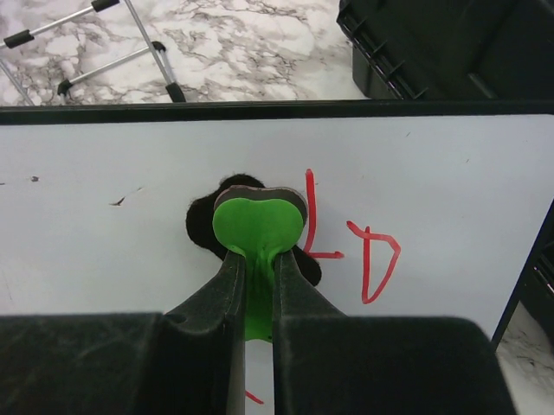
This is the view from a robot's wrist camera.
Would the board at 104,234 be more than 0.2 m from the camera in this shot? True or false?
False
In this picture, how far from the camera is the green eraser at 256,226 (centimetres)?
12.3 cm
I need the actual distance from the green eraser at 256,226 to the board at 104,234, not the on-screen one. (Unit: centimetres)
7.0 cm
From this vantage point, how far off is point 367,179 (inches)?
5.5 in
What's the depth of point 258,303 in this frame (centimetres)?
12.4 cm
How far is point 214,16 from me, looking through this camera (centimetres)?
47.4 cm
